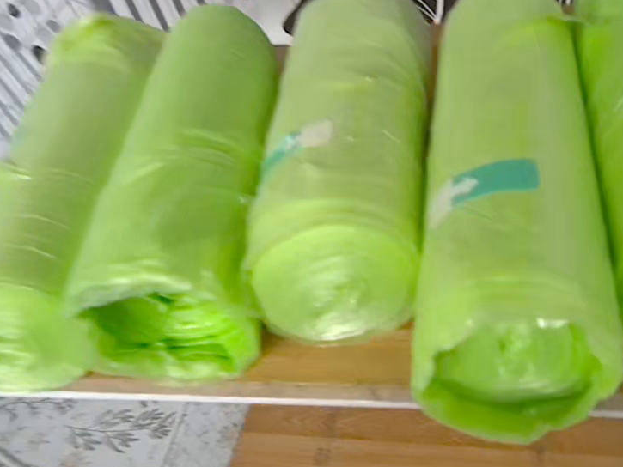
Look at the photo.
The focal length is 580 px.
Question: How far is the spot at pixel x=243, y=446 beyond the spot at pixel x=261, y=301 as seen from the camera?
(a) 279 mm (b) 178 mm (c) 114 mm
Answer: (a) 279 mm

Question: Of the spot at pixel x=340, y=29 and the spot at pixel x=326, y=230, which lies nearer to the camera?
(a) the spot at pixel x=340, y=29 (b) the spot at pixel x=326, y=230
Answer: (b) the spot at pixel x=326, y=230

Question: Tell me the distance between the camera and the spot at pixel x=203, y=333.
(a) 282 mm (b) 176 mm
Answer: (b) 176 mm

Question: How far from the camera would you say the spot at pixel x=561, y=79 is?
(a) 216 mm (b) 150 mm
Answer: (b) 150 mm

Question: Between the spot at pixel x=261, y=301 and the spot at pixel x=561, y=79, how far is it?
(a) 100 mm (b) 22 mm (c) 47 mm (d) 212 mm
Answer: (a) 100 mm

